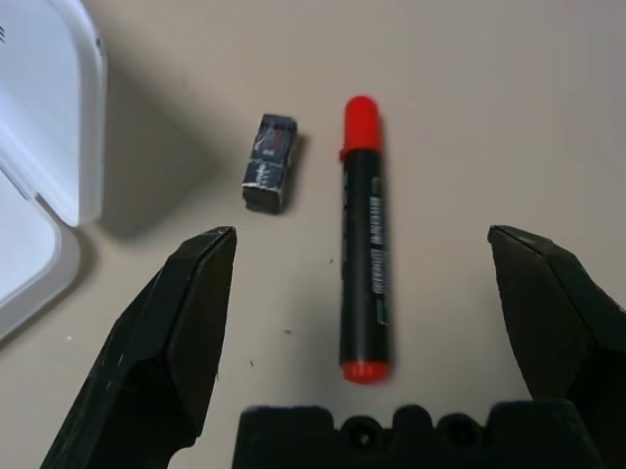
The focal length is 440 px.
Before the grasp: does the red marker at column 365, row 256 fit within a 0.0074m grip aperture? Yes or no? no
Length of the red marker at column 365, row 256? 12.2cm
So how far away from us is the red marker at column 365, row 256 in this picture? 16.9cm
